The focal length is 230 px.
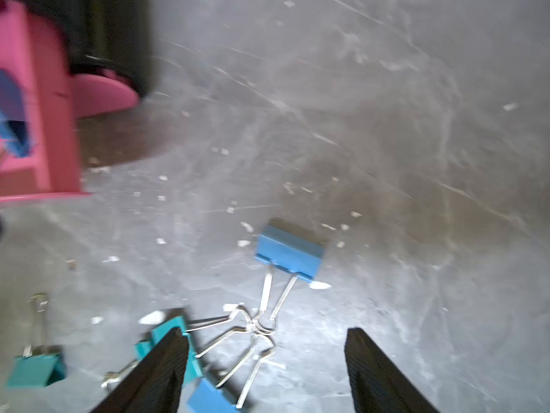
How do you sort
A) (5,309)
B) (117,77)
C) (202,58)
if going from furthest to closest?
(5,309), (202,58), (117,77)

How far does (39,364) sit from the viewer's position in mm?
215

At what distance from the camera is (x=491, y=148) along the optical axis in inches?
7.14

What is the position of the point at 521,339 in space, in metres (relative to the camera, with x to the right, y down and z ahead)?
(0.175, 0.089, 0.175)

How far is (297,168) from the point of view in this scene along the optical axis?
0.199 meters

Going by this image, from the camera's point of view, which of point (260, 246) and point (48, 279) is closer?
point (260, 246)

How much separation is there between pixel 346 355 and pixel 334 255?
3.96 inches

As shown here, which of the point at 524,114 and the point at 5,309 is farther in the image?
the point at 5,309

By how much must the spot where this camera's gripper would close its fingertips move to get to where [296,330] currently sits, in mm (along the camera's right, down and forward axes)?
(23, 46, 100)

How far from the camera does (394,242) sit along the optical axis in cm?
18.8

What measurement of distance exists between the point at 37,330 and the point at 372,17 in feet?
1.398

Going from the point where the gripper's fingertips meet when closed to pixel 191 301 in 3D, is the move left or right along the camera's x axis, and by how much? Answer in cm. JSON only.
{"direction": "left", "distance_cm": 7.2}

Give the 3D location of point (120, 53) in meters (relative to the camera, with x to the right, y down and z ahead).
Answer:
(-0.122, -0.112, 0.175)

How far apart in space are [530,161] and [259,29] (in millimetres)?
233

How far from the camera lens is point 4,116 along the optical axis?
133mm

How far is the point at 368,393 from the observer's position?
0.253 feet

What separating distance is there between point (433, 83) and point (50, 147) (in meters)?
0.266

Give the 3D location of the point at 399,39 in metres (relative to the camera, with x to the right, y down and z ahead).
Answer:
(0.099, -0.125, 0.192)

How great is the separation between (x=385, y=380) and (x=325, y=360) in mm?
143

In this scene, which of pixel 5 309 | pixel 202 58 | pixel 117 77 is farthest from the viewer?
pixel 5 309

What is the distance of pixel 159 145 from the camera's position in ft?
0.713

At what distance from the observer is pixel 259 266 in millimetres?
201

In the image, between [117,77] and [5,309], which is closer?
[117,77]

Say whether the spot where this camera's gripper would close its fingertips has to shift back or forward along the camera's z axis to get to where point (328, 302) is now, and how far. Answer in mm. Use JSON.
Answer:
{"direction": "forward", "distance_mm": 98}

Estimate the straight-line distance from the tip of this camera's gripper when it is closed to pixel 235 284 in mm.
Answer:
113

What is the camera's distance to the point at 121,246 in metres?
0.219

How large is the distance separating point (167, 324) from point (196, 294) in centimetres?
3.2
